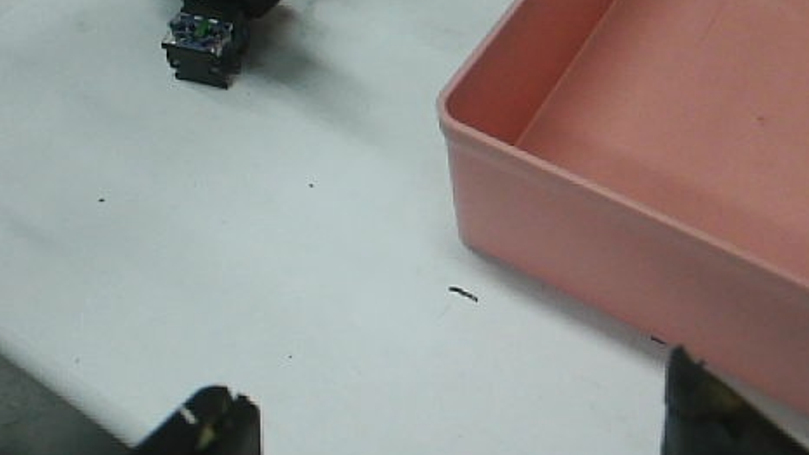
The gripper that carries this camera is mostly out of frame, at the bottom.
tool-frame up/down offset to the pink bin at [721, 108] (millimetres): 44 down
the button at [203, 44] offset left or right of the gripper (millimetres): 134 to the left
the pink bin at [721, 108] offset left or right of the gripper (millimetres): 151 to the right
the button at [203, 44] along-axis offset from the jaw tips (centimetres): 37.0
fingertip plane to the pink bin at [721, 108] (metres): 0.370
